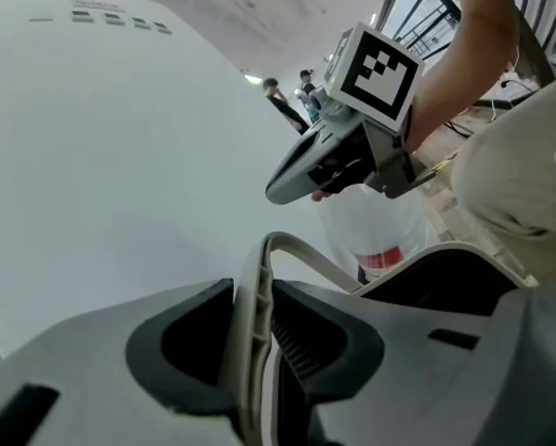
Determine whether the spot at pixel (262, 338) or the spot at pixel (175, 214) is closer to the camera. spot at pixel (262, 338)
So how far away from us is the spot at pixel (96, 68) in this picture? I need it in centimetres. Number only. 20.7
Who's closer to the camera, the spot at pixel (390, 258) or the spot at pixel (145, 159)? spot at pixel (145, 159)
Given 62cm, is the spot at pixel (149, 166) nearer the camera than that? yes
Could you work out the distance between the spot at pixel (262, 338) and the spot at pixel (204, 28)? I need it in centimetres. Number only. 452.6
